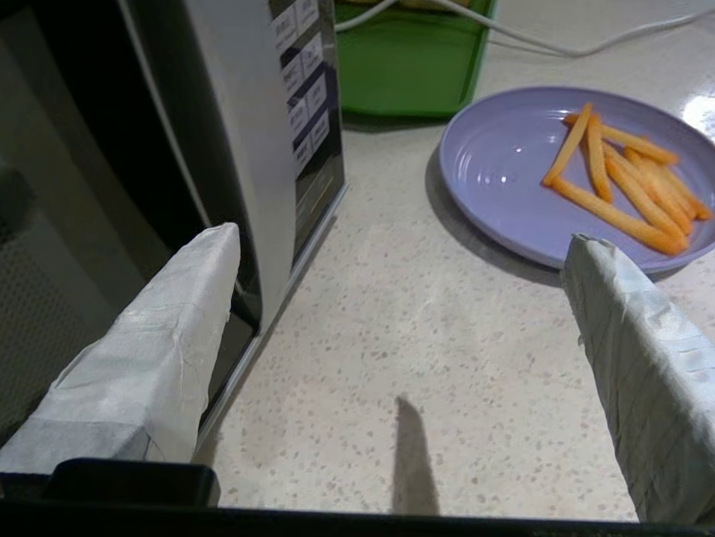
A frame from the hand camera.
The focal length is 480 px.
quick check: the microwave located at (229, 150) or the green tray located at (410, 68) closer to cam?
The microwave
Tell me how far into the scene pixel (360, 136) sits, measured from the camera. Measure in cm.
40.6 cm
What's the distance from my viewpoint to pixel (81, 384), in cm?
7.6 cm
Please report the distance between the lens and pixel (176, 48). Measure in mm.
118 mm
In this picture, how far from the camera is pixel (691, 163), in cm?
34.1 cm
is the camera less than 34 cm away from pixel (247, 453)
Yep
